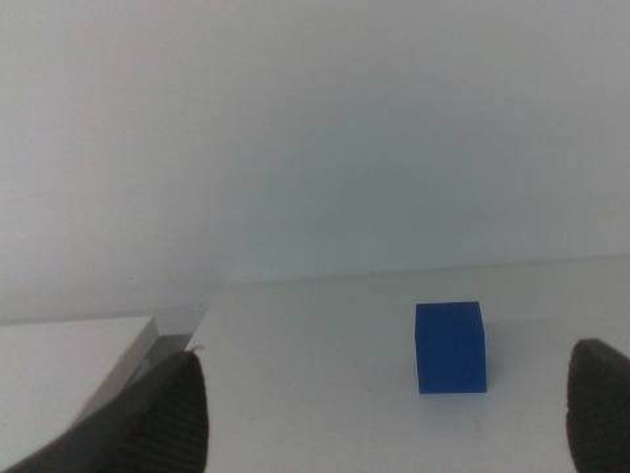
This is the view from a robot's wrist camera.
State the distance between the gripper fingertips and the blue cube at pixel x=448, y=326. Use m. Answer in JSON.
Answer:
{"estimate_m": 0.325}
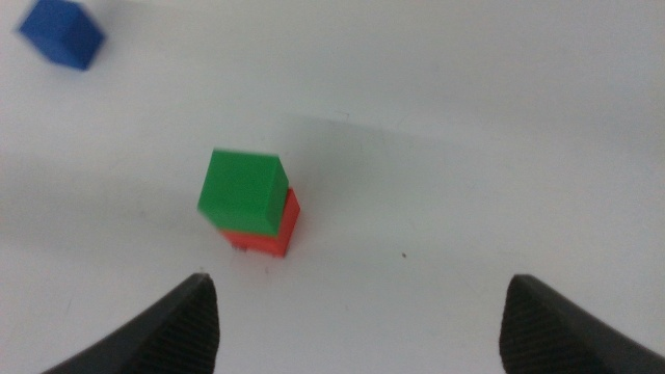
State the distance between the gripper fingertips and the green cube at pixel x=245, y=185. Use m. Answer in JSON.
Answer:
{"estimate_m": 0.240}
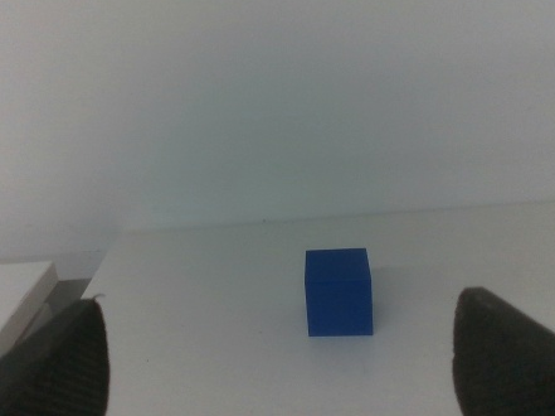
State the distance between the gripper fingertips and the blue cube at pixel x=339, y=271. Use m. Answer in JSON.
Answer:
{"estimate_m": 0.325}
